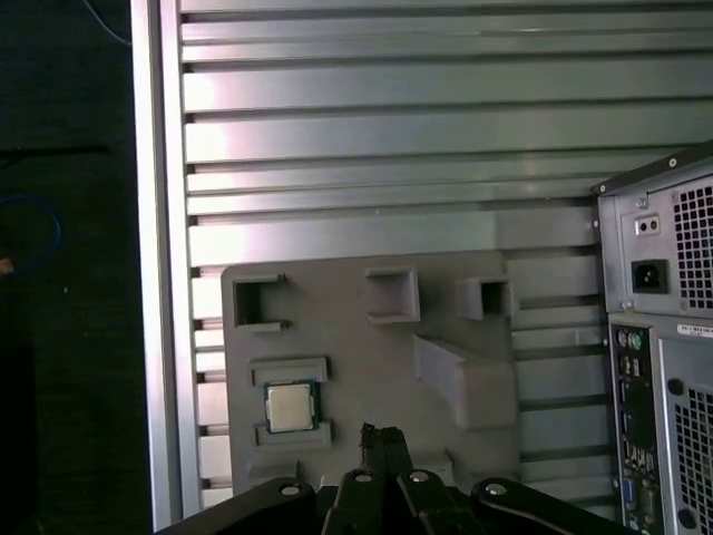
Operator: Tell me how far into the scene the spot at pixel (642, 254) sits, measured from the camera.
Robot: About 31.8 cm
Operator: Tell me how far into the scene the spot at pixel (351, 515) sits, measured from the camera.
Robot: About 9.1 cm
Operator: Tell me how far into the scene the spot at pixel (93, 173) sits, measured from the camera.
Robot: About 115.7 cm
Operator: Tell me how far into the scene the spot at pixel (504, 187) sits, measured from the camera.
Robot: About 34.9 cm
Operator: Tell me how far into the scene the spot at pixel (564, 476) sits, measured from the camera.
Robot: About 34.3 cm
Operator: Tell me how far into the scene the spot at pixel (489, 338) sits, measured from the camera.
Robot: About 33.8 cm
